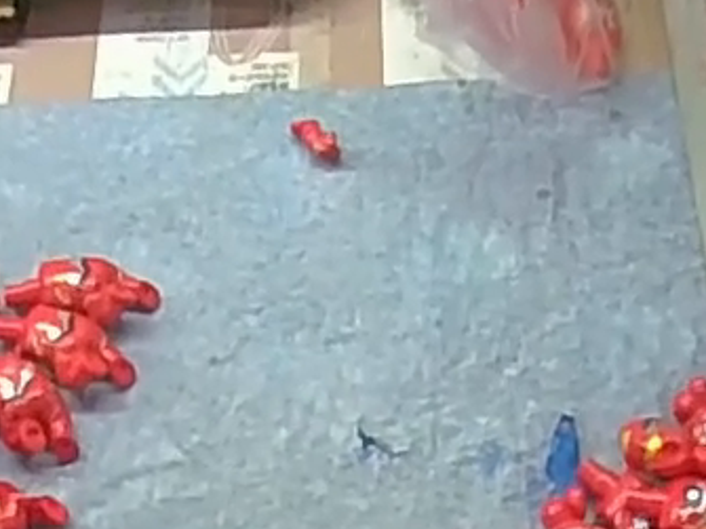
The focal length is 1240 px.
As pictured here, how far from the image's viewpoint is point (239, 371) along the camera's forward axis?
14.08 inches

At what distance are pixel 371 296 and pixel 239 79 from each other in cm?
9.4

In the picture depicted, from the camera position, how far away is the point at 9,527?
1.062ft

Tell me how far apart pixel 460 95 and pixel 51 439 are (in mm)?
167

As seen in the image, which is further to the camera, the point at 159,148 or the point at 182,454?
the point at 159,148

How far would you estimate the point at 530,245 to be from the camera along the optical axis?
0.373m

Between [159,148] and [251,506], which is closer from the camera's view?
[251,506]

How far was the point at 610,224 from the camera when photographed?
37.5cm

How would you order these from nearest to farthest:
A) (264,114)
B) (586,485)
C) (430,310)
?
1. (586,485)
2. (430,310)
3. (264,114)

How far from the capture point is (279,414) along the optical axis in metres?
0.350

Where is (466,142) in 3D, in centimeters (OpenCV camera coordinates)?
(3.6, -3.9, 39.2)

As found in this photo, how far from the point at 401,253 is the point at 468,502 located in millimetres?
80

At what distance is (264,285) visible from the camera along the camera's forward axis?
1.218 ft

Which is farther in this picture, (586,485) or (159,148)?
(159,148)

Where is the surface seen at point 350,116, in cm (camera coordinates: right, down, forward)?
(-0.1, -4.7, 39.9)

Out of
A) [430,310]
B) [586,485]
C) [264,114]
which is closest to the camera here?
[586,485]

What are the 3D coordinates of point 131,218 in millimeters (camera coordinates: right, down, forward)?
(-68, -14, 386)

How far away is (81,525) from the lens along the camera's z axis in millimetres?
338

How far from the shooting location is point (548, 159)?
38.8 cm

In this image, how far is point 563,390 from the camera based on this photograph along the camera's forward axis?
34.9cm

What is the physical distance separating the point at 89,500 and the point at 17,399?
0.112 feet

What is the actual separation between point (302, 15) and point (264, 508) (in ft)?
0.571

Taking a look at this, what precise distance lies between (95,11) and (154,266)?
10.7 centimetres
